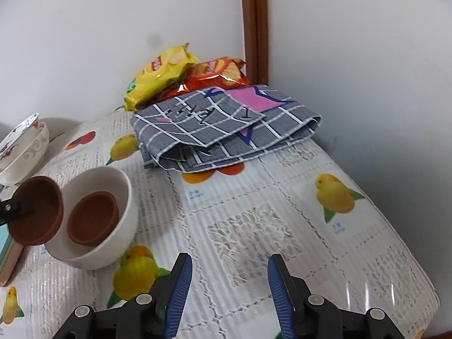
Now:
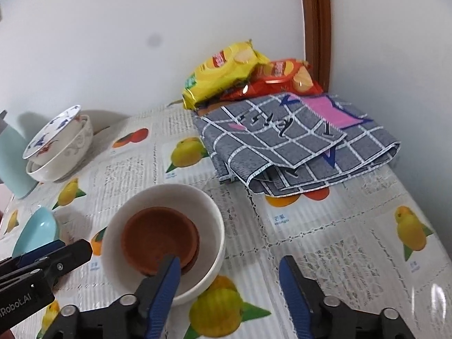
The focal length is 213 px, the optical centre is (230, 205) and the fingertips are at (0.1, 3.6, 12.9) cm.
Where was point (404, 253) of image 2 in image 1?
[324, 215]
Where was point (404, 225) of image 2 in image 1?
[326, 190]
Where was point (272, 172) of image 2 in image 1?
[187, 152]
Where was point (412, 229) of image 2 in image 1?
[336, 193]
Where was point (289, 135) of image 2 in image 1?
[209, 121]
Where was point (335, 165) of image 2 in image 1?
[249, 142]
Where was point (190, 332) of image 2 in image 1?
[113, 297]
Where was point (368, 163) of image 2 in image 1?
[286, 138]
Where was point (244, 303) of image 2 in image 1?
[159, 268]
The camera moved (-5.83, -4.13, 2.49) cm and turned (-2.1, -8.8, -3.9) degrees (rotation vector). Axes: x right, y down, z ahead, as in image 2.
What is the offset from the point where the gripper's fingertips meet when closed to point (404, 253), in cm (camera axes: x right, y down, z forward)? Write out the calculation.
In image 1: (324, 215)
Lens distortion: too large to triangulate
Depth ~ 17.5 cm
Right of the camera ~ 19.6 cm
Down from the camera ~ 5.4 cm
Offset = (right, down, depth) - fingertips = (19.6, 5.4, 17.5) - (0.1, 3.6, 12.9) = (19.5, 1.8, 4.6) cm
Is that point where the fingertips would close? no
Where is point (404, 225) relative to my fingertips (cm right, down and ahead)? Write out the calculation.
In image 1: (326, 190)
Lens distortion: too large to triangulate
Depth ~ 19.3 cm
Right of the camera ~ 21.2 cm
Down from the camera ~ 2.5 cm
Offset = (right, down, depth) - fingertips = (21.2, 2.5, 19.3) - (0.1, 3.6, 12.9) = (21.1, -1.1, 6.4) cm
Is that point where the fingertips would close? no
